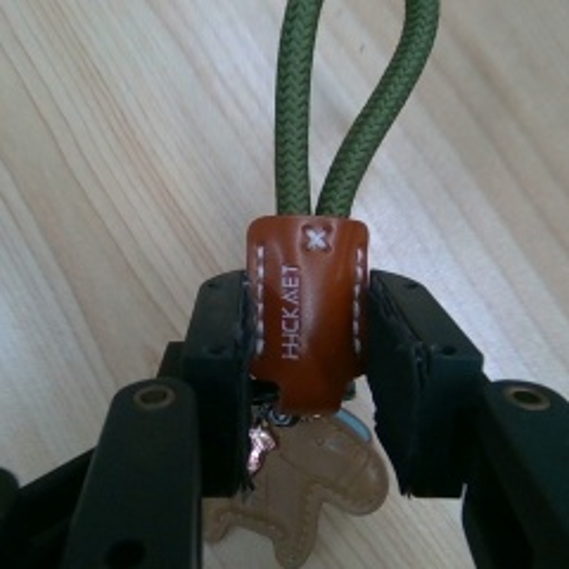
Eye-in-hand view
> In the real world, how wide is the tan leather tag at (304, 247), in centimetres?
1.8 cm
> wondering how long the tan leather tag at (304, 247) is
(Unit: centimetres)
3.2 cm
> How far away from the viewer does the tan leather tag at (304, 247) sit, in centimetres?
8.3 cm
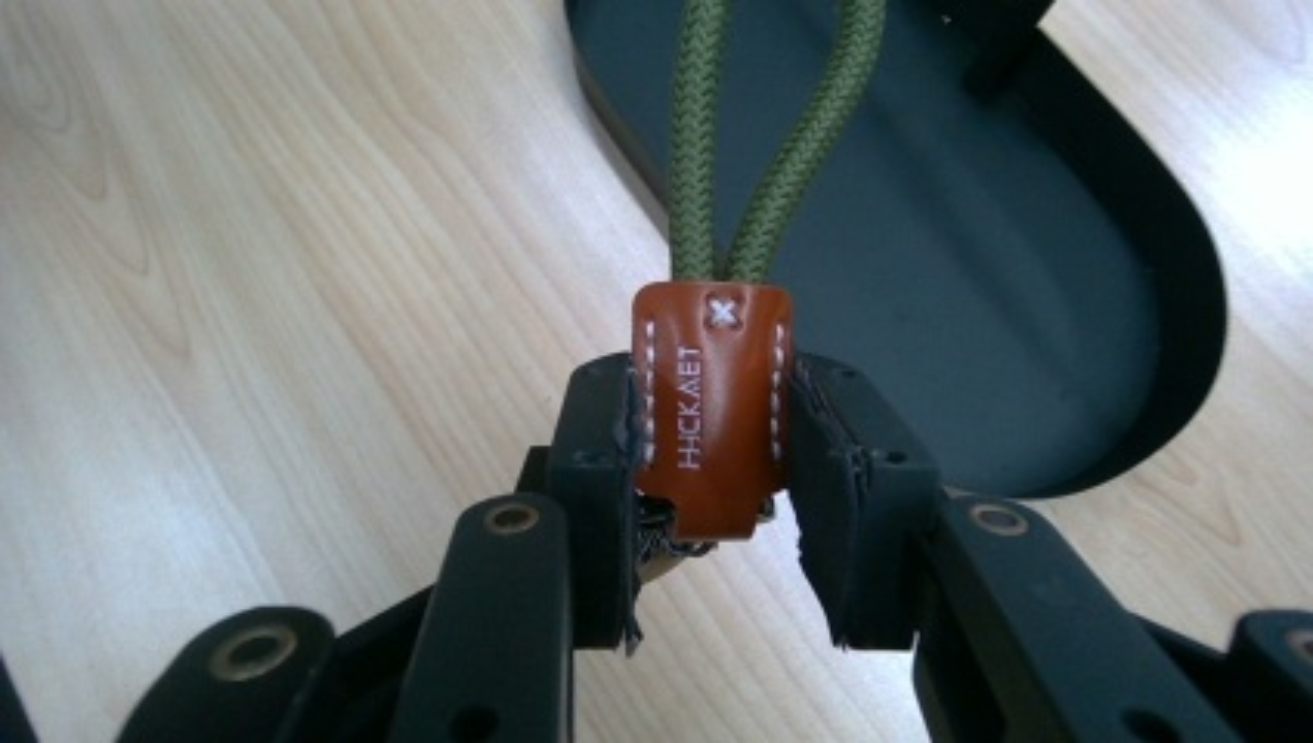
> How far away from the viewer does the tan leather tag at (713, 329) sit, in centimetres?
8.5 cm
